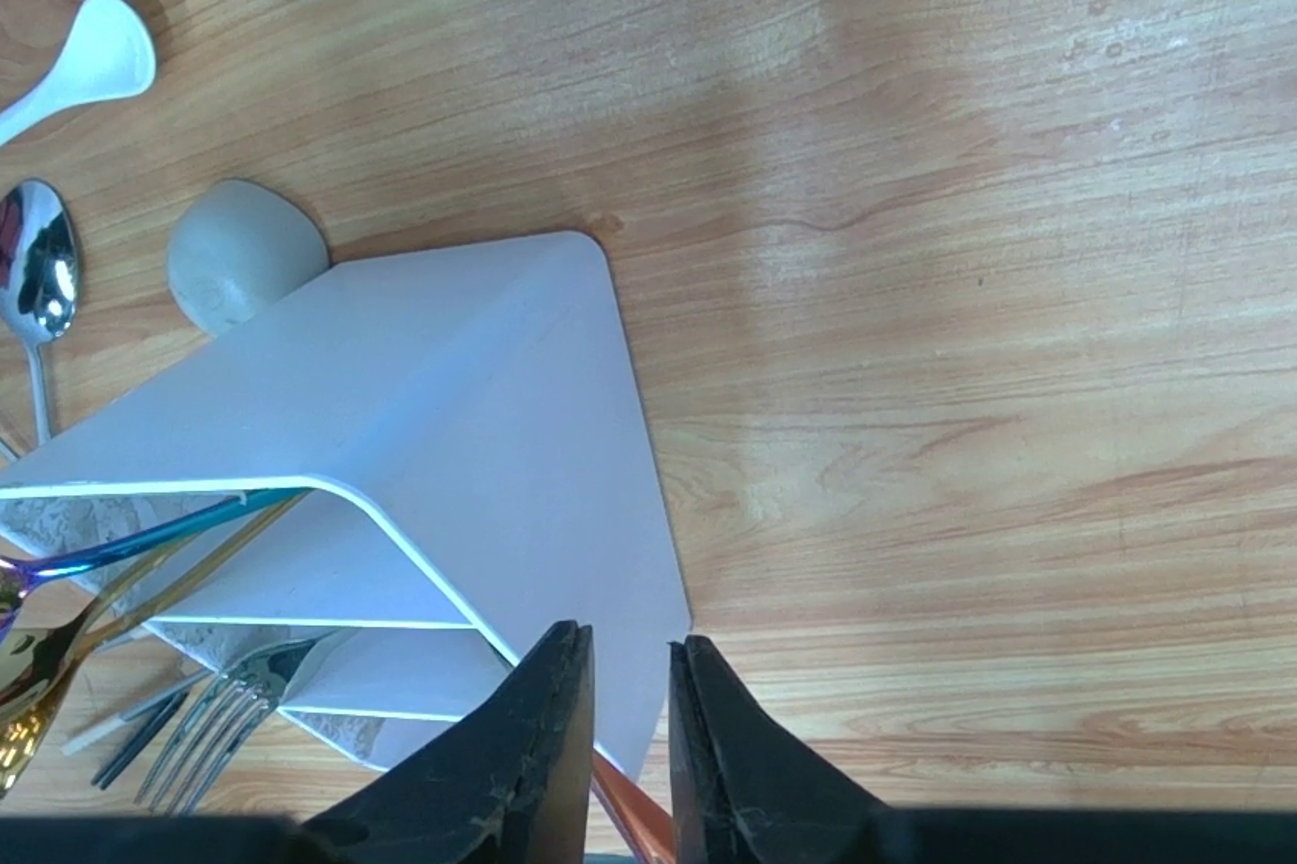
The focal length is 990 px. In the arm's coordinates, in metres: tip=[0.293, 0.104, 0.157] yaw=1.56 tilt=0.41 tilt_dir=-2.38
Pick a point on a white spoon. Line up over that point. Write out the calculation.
White spoon: pixel (103, 68)
Where the gripper would land: (787, 301)
Offset right in the picture ≈ -0.195 m
Offset up in the picture ≈ 0.053 m
Picture right, in the arm's axes = (cos(yaw), sin(yaw)) = (cos(1.56), sin(1.56)) = (0.011, 1.000)
Picture up, in the arm's axes = (-sin(yaw), cos(yaw)) = (-1.000, 0.011)
Move = offset right × picture right + offset up × picture up = -0.195 × (0.011, 1.000) + 0.053 × (-1.000, 0.011) = (-0.055, -0.194) m
New position = tip + move = (0.293, 0.104) + (-0.055, -0.194) = (0.238, -0.090) m
Length of the move = √((-0.055)² + (-0.194)²) = 0.202 m
Lined up before the move (within 0.02 m)? 0.202 ≥ 0.02, so no
